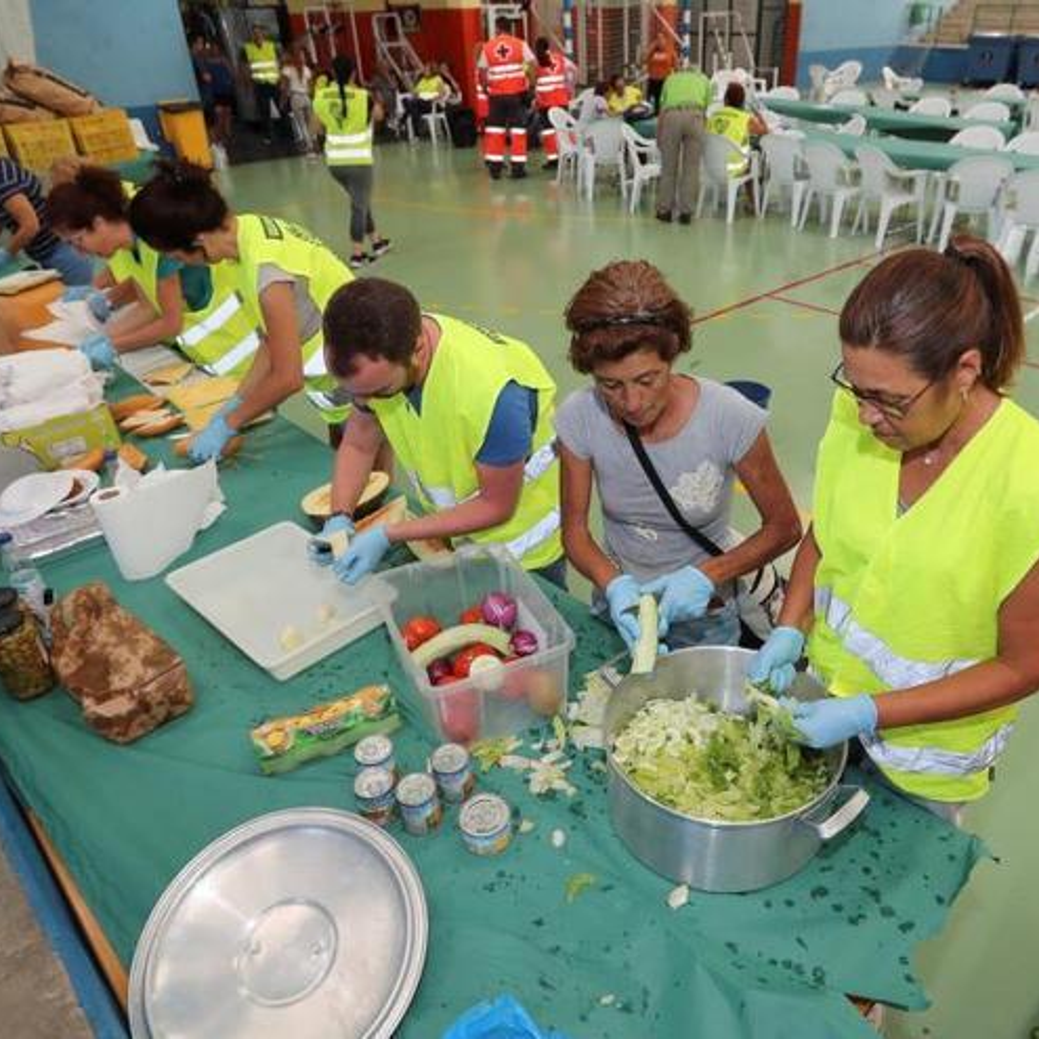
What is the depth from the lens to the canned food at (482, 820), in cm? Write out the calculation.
Edges: (485, 792), (485, 855)
True size across the view: about 12.0 cm
Size in pixels = 855 - 792 = 63 px
Focal length: about 800 px
Distance = focal length * true size / size in pixels = 800 * 12.0 / 63 = 152.4 cm
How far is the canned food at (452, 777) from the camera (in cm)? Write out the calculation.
Edges: (452, 743), (452, 804)
True size across the view: about 12.3 cm
Size in pixels = 804 - 743 = 61 px
Distance = focal length * true size / size in pixels = 800 * 12.3 / 61 = 161.3 cm
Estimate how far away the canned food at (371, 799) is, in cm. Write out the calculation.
Edges: (378, 766), (378, 825)
True size across the view: about 11.5 cm
Size in pixels = 825 - 766 = 59 px
Distance = focal length * true size / size in pixels = 800 * 11.5 / 59 = 155.9 cm
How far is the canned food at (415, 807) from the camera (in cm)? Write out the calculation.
Edges: (417, 772), (417, 834)
True size across the view: about 12.2 cm
Size in pixels = 834 - 772 = 62 px
Distance = focal length * true size / size in pixels = 800 * 12.2 / 62 = 157.4 cm
